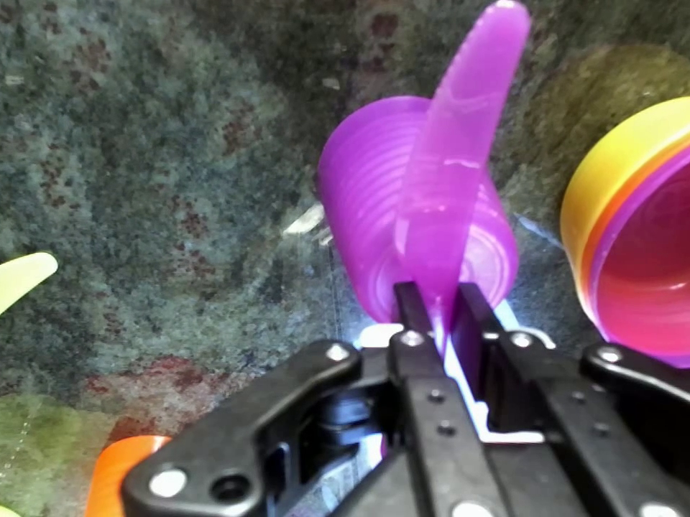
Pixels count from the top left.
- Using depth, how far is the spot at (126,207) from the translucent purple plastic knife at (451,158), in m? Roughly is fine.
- 0.17 meters
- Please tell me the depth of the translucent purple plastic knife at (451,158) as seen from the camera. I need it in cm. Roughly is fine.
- 14 centimeters
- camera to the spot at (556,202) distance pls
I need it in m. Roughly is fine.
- 0.26 meters
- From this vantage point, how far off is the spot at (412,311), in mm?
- 146 millimeters
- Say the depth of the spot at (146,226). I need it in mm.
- 252 millimeters
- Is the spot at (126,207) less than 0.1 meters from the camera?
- Nope
